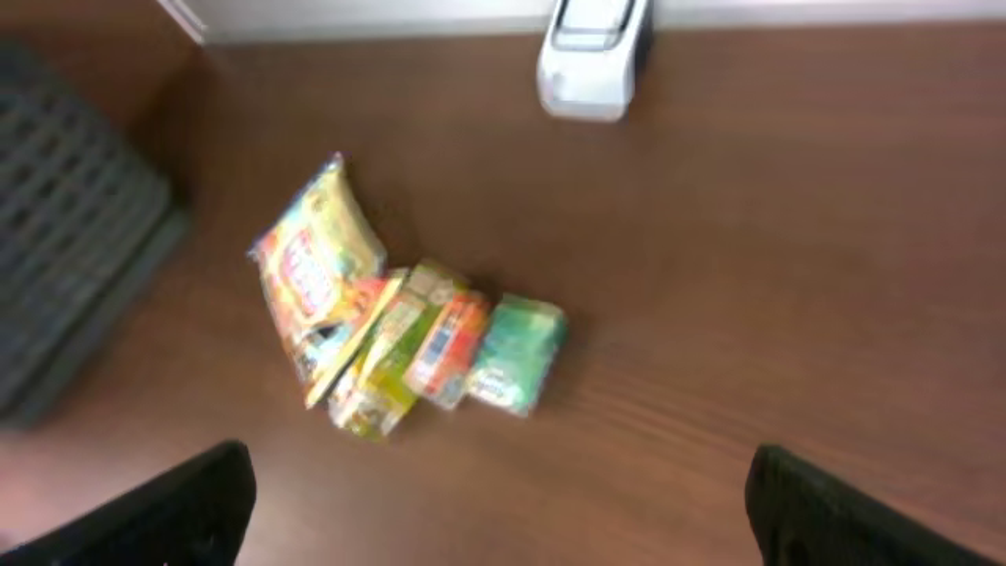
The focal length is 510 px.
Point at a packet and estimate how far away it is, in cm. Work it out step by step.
Location: (316, 253)
Edge pixels: (268, 302), (384, 258)
Apparent span = √((384 - 268)² + (302 - 258)²) = 124 px
True span ≈ 11.8 cm
Distance = focal length × true span / apparent span = 510 × 11.8 / 124 = 48.5 cm
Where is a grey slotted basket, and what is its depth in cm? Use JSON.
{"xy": [91, 220], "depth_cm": 55.7}
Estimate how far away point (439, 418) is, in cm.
40.3
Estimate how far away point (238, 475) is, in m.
0.090
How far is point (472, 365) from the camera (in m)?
0.384
